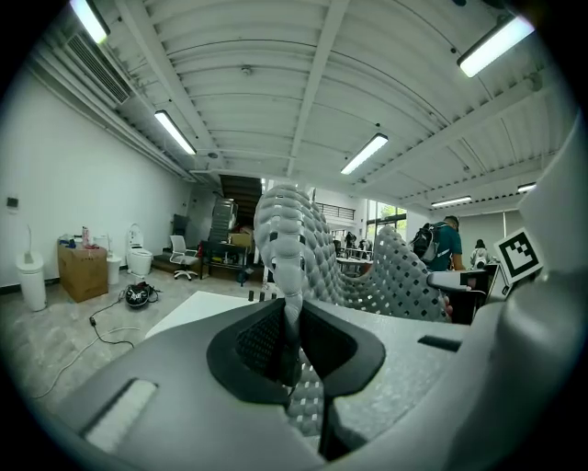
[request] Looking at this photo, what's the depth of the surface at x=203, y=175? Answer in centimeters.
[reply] Approximately 349.5 cm.
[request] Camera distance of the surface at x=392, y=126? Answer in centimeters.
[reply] Looks like 140.9 cm.
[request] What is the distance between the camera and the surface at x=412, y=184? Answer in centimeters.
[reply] The surface at x=412, y=184 sits about 278.0 cm away.
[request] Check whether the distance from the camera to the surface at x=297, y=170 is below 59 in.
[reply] no
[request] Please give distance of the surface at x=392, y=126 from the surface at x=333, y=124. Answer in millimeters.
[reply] Close to 857 mm.
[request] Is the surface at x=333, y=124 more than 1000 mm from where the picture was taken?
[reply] yes
